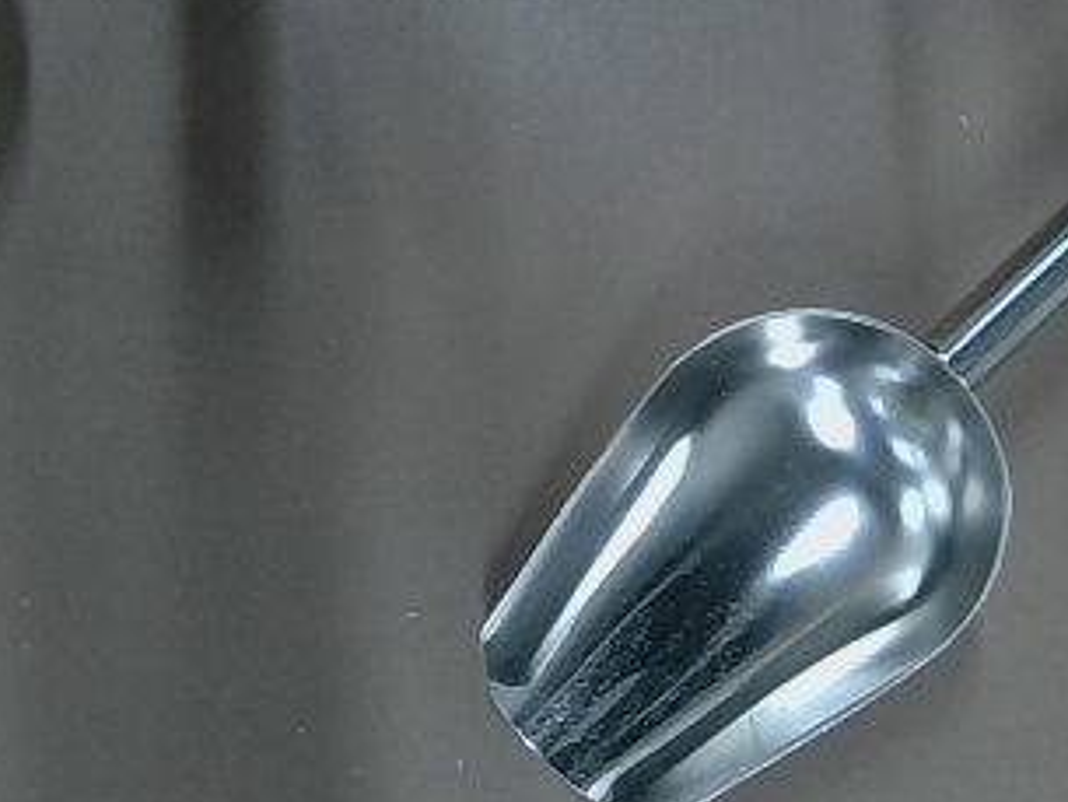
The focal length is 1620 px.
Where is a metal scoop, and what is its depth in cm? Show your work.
Position in the image: (786, 534)
Edge pixels: (809, 310), (990, 581)
Size in pixels = √((990 - 809)² + (581 - 310)²) = 326 px
Physical size ≈ 8.1 cm
Depth = focal length × physical size / size in pixels = 1620 × 8.1 / 326 = 40.3 cm
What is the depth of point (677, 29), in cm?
44.8
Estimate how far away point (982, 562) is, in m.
0.401
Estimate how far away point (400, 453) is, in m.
0.443
